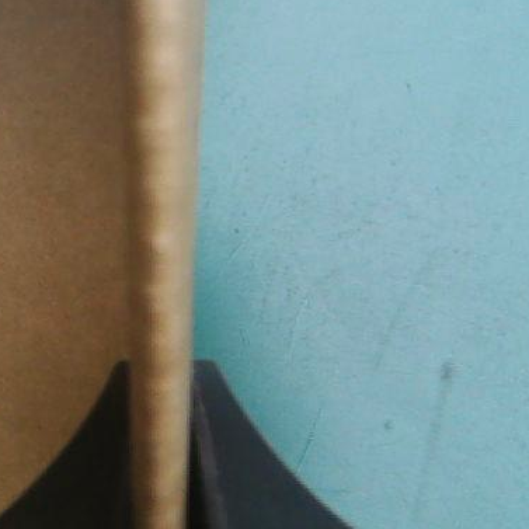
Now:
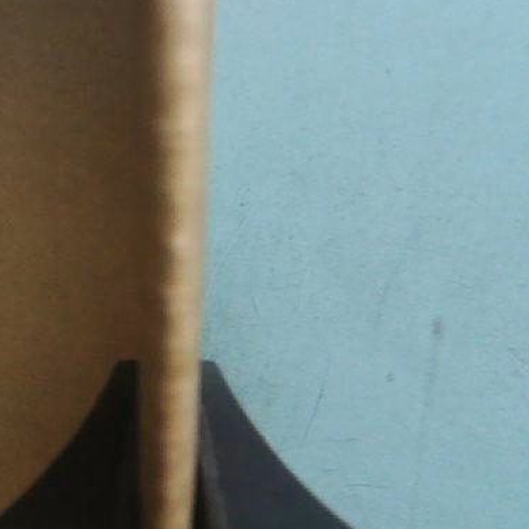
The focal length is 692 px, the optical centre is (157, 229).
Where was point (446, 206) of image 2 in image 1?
[466, 237]
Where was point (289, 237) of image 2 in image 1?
[286, 267]
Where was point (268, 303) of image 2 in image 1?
[259, 338]
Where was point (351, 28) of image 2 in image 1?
[368, 37]
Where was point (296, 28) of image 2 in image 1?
[307, 38]
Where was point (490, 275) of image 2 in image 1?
[512, 316]
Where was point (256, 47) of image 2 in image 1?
[261, 59]
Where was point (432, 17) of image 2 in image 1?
[463, 23]
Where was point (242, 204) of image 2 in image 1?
[236, 229]
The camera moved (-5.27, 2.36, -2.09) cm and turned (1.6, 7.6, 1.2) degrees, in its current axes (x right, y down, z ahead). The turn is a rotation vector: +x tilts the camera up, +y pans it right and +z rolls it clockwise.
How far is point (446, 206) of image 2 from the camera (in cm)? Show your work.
In image 1: (466, 237)
Lens distortion: small
Without the rotation = (466, 237) rotated by (-1.6, -7.6, -1.2) degrees = (362, 250)
Disparity in x = 362 - 446 = -84 px
Pixels from centre = 362 - 157 = 205 px
Depth = (focal length · move right - pixels from centre · move ahead) / disparity = (692 · (-5.27) - 205 · (-2.09)) / (-84) = (-3646.84 - (-428.45)) / (-84) = -3218.39 / (-84) = 38.3 cm
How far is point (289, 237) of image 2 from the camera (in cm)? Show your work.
In image 1: (286, 267)
Lens distortion: small
Without the rotation = (286, 267) rotated by (-1.6, -7.6, -1.2) degrees = (194, 284)
Disparity in x = 194 - 289 = -95 px
Pixels from centre = 194 - 157 = 37 px
Depth = (focal length · move right - pixels from centre · move ahead) / disparity = (692 · (-5.27) - 37 · (-2.09)) / (-95) = (-3646.84 - (-77.33)) / (-95) = -3569.51 / (-95) = 37.6 cm
